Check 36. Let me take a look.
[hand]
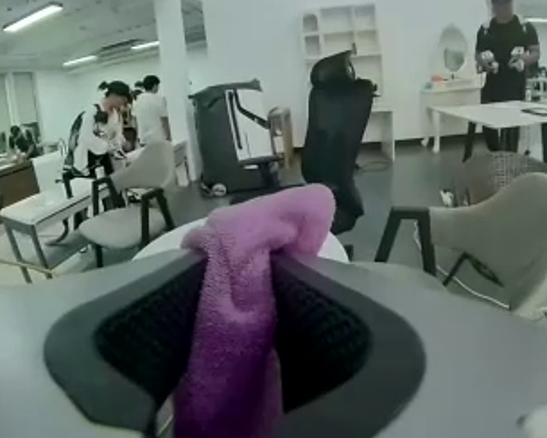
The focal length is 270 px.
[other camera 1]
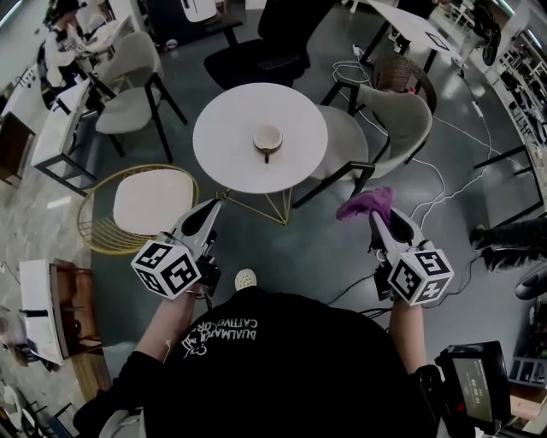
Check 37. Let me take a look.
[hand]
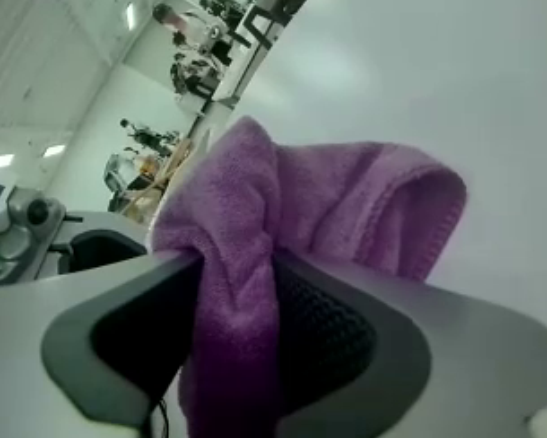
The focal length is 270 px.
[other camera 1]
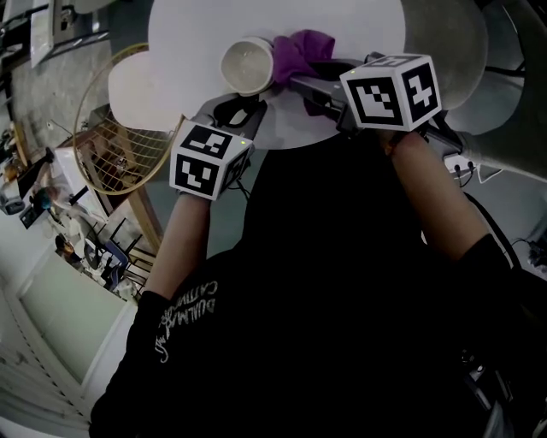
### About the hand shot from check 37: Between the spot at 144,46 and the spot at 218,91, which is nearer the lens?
It's the spot at 218,91.

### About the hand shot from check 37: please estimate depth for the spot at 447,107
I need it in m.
Looks like 0.11 meters.

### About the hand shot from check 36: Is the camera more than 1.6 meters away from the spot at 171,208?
Yep.

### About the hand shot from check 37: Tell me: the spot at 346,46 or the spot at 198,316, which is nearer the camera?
The spot at 198,316, by the look of it.

